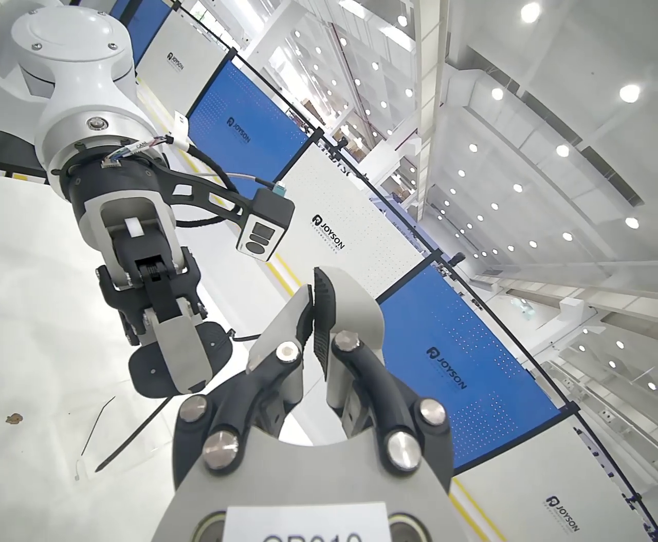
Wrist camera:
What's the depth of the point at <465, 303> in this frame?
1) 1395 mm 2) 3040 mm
1) 1395 mm
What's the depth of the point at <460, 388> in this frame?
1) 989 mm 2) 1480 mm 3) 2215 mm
2) 1480 mm
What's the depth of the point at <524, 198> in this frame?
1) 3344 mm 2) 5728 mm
1) 3344 mm
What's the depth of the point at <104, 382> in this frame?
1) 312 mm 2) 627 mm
1) 312 mm
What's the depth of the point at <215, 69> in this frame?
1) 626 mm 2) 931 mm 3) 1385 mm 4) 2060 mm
3) 1385 mm
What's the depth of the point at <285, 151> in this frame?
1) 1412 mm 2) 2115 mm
1) 1412 mm
